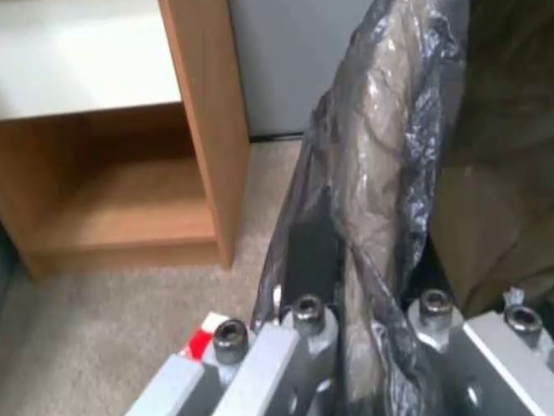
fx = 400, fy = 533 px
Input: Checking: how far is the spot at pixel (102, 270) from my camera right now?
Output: About 0.843 metres from the camera.
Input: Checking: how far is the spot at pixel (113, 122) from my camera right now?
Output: About 1.010 metres from the camera.
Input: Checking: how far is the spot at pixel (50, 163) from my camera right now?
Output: About 0.871 metres from the camera.
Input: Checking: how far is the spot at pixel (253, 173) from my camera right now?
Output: About 0.962 metres from the camera.
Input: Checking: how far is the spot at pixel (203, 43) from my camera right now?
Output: About 0.669 metres from the camera.
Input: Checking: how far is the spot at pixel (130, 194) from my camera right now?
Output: About 0.870 metres from the camera.
